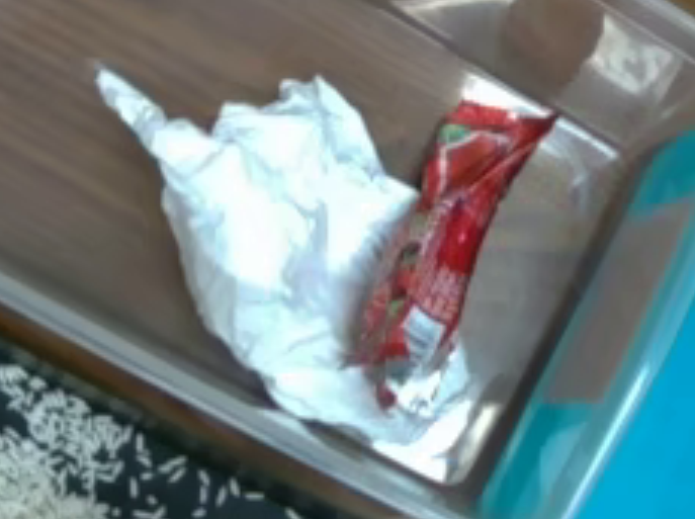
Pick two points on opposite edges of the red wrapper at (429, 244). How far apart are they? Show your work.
Actual span ≈ 3.1 cm
Edges: (398, 231), (476, 265)
Span in pixels = √((476 − 398)² + (265 − 231)²) = 85 px
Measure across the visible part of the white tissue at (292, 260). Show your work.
Actual span ≈ 8.4 cm
Edges: (198, 303), (409, 208)
Span in pixels = √((409 − 198)² + (303 − 208)²) = 231 px
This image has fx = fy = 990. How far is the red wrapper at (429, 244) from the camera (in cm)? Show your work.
Distance = focal length × actual span ÷ span in pixels = 990 × 3.1 ÷ 85 = 36.1 cm
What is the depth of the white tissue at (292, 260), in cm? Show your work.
Distance = focal length × actual span ÷ span in pixels = 990 × 8.4 ÷ 231 = 36.0 cm
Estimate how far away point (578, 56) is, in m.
0.367
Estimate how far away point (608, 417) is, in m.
0.302
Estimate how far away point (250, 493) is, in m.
0.367
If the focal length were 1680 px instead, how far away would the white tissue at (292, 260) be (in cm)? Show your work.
Distance = focal length × actual span ÷ span in pixels = 1680 × 8.4 ÷ 231 = 61.1 cm
